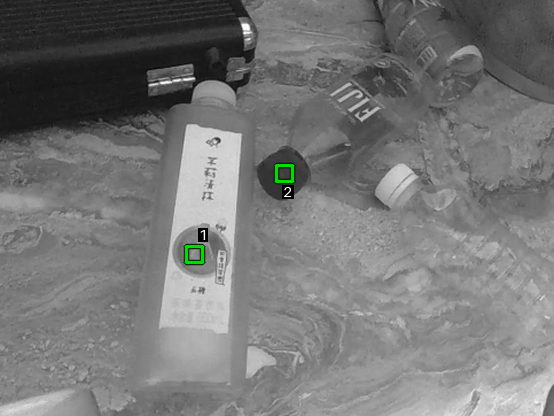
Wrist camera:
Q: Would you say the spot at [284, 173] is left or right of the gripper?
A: left
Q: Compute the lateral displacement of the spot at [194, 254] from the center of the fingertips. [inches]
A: left by 2.5
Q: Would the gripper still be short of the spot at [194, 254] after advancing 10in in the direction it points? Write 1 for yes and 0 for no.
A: 0
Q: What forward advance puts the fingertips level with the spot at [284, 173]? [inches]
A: 8.3
